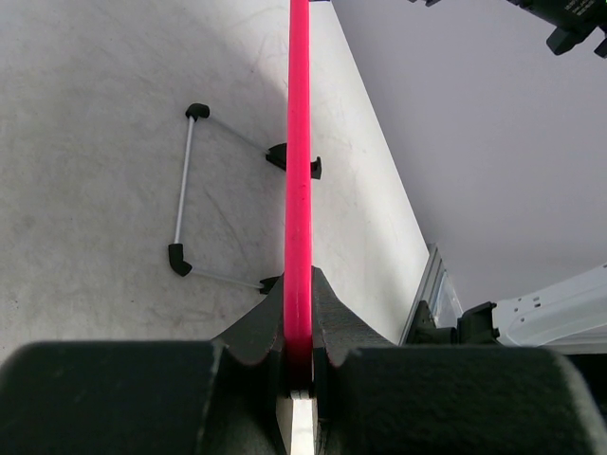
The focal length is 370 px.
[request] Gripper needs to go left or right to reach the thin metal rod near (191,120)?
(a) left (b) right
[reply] a
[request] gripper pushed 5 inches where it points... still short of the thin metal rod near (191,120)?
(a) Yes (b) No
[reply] a
